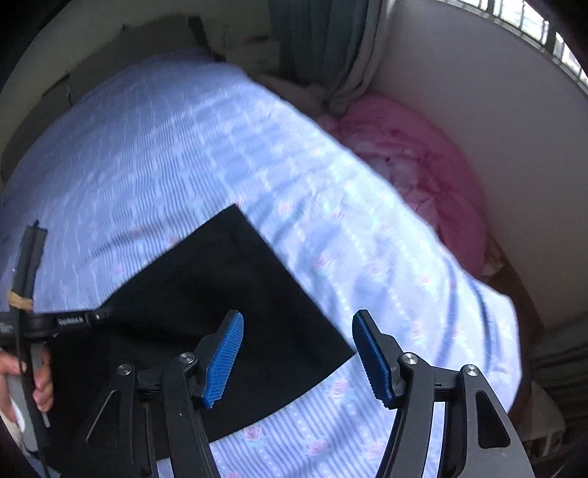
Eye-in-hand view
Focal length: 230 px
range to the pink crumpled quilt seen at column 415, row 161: 0.745 meters
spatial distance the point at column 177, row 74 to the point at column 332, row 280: 1.024 meters
